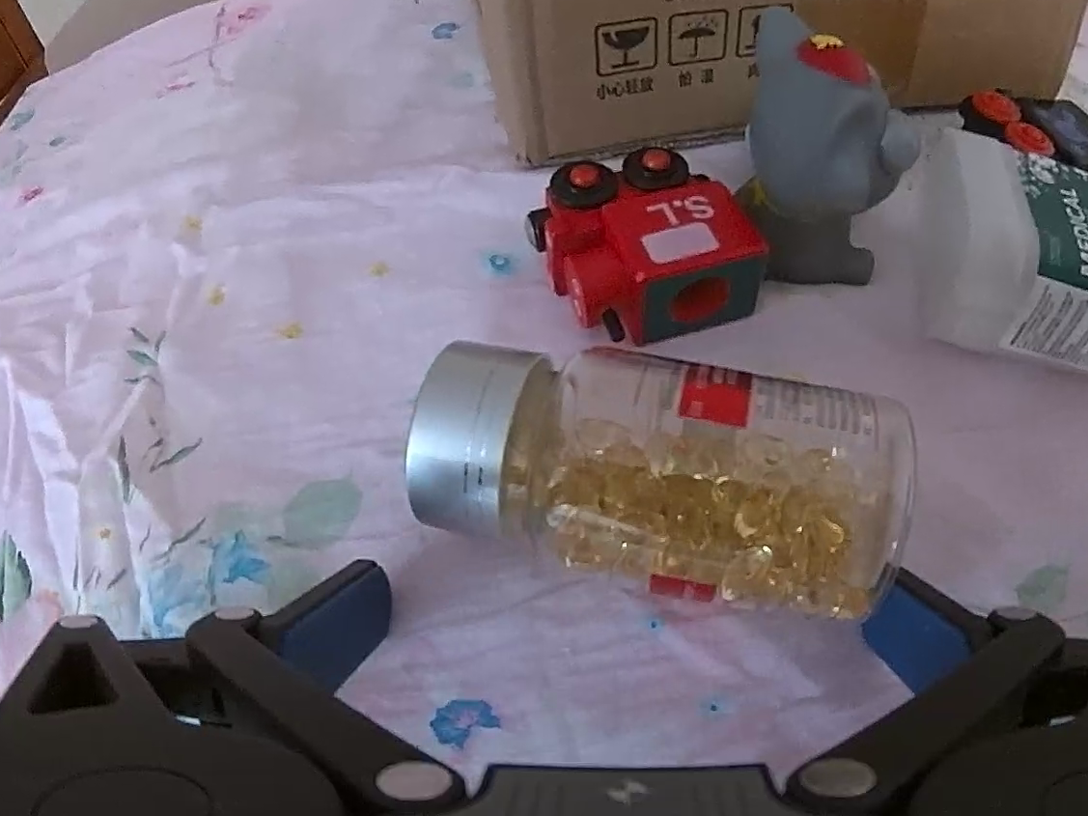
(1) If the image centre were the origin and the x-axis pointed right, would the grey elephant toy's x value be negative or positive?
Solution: positive
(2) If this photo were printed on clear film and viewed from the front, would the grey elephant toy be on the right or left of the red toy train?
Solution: right
